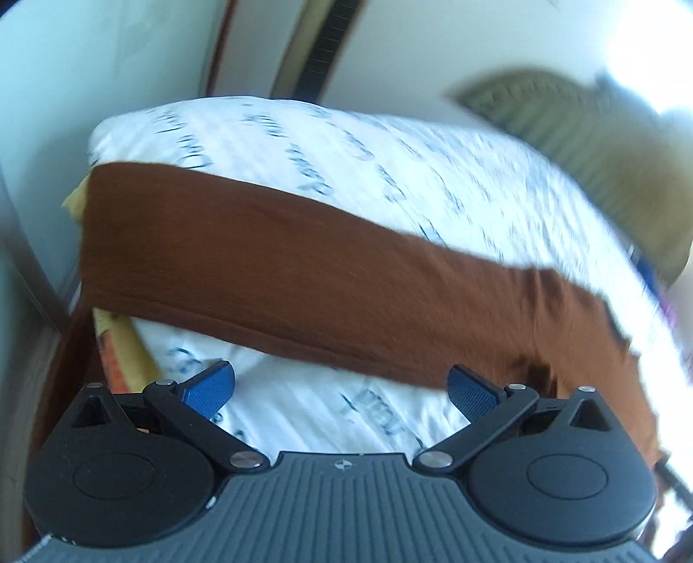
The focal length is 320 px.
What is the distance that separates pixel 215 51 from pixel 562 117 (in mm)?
1134

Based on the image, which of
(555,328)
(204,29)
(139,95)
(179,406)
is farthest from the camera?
(204,29)

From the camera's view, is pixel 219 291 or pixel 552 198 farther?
pixel 552 198

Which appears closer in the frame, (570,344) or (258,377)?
(258,377)

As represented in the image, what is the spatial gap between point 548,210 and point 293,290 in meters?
0.45

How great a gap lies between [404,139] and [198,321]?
283 millimetres

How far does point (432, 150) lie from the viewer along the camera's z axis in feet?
1.10

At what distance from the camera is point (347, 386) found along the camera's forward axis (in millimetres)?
161

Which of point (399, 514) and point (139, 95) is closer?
point (399, 514)

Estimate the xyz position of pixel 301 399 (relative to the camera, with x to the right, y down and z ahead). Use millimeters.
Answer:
(-20, 52, 146)

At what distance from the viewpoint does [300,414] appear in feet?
0.46

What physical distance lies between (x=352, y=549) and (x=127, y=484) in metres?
0.04

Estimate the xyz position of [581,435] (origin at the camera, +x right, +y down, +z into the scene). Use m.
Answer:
(0.059, 0.036, 0.057)

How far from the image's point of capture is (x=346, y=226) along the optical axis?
0.677 ft

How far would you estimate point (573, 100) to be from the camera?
726 millimetres

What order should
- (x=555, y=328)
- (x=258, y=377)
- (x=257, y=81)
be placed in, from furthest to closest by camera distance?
(x=257, y=81) → (x=555, y=328) → (x=258, y=377)

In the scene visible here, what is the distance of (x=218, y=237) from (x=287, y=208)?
49 mm

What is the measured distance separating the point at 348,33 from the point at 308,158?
582 mm

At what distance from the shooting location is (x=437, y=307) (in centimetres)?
21.1

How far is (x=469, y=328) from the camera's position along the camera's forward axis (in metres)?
0.22

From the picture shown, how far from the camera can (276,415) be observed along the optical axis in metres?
0.14

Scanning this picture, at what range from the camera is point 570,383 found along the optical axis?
0.24m

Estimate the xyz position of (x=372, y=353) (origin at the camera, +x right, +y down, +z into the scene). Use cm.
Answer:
(1.6, 3.5, 17.5)
